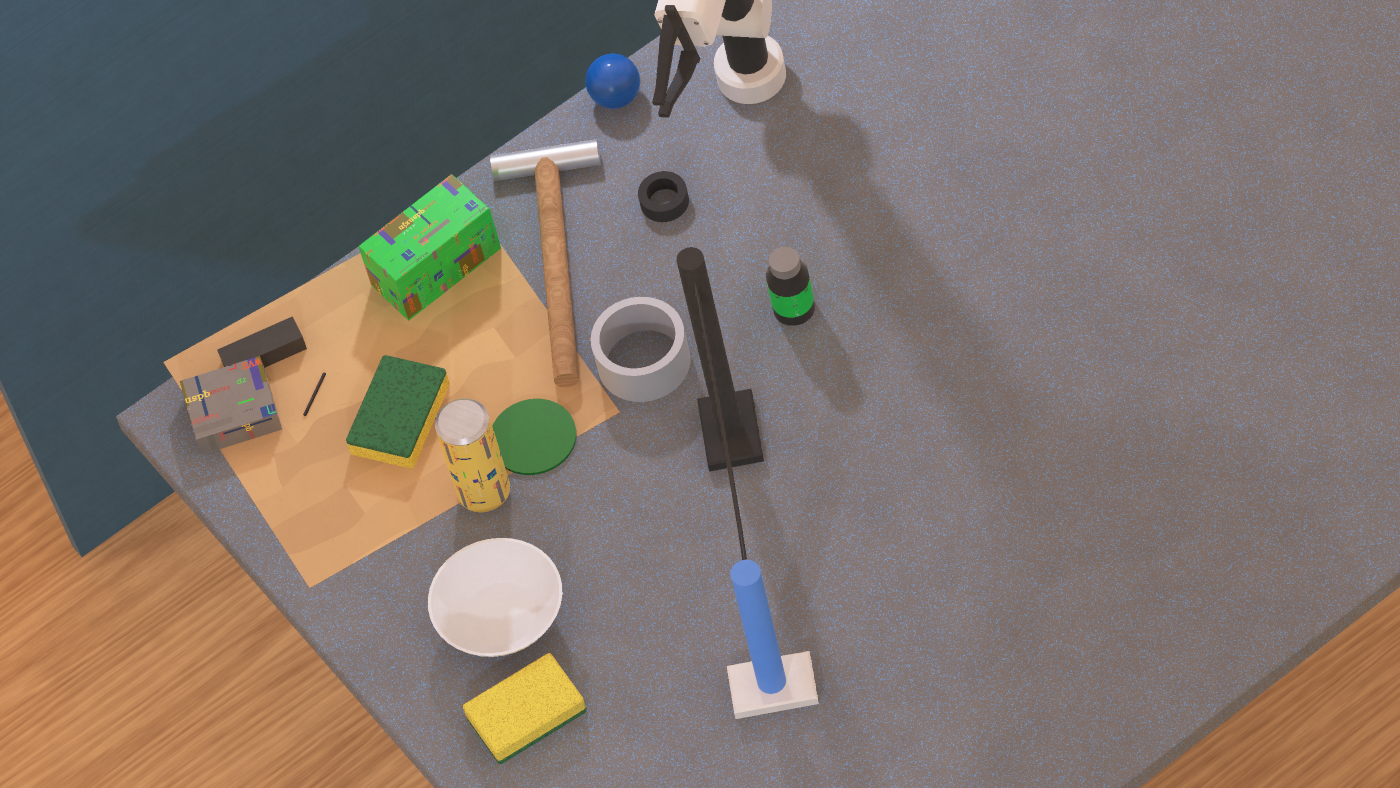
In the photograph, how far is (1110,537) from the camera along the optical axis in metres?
4.771

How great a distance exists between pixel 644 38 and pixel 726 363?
1.102m

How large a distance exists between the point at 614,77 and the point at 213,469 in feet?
1.896

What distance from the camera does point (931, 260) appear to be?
497.1 centimetres

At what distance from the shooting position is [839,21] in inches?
202.62

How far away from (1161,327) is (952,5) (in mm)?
459

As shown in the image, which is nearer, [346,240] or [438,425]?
[438,425]

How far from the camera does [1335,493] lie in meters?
4.765

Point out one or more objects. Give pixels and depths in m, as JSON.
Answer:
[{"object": "ball", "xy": [612, 81], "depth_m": 5.080}, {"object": "box", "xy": [230, 405], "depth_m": 4.950}]

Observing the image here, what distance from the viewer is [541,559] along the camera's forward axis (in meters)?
4.803

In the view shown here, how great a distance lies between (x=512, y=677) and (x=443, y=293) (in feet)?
1.553

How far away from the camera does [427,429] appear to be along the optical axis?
4929 mm

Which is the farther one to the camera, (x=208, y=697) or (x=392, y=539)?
(x=208, y=697)

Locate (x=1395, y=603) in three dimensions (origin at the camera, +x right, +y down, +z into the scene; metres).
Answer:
(0.771, 0.232, 5.509)

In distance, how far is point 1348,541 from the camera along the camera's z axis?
473.5 cm

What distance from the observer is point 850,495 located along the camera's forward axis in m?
4.835

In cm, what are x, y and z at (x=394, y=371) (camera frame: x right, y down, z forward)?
(-30.4, -2.2, 495.0)

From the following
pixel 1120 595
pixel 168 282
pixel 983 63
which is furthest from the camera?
pixel 168 282
